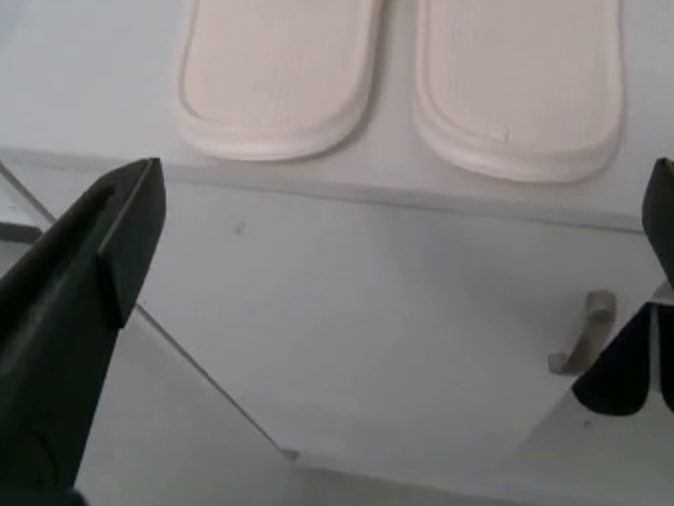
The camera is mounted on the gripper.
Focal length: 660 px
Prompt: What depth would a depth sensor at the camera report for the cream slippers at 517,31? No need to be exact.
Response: 282 mm

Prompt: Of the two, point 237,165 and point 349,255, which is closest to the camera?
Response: Point 237,165

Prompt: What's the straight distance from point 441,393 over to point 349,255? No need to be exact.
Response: 262 mm

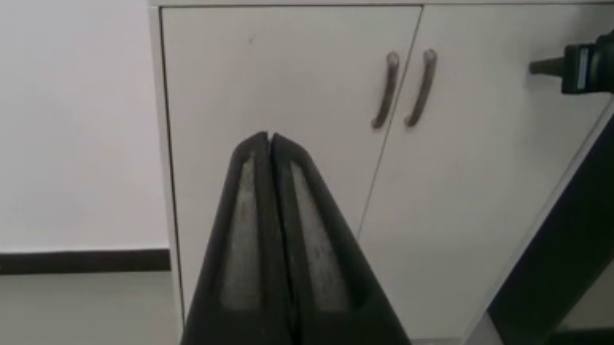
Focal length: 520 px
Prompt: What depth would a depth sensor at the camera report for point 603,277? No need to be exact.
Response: 1044 mm

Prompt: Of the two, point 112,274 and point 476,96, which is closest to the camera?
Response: Point 476,96

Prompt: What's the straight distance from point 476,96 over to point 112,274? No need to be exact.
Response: 968 mm

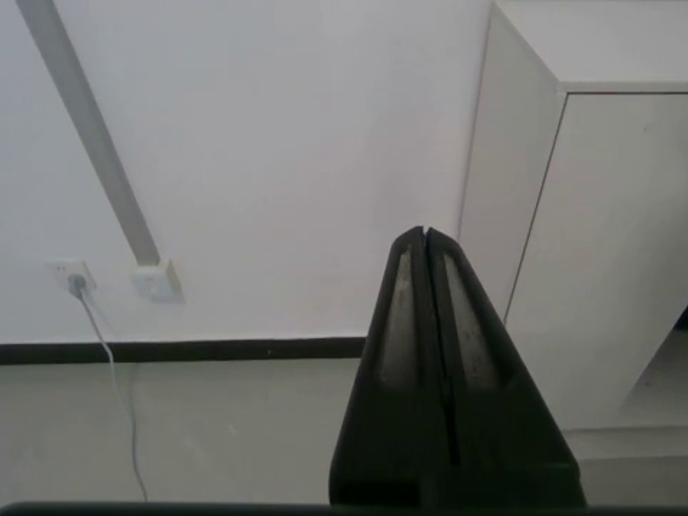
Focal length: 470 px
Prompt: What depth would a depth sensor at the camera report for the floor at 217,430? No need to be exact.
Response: 1137 mm

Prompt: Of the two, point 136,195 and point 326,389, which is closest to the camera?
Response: Point 136,195

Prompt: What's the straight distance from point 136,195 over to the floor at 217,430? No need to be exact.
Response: 576 mm

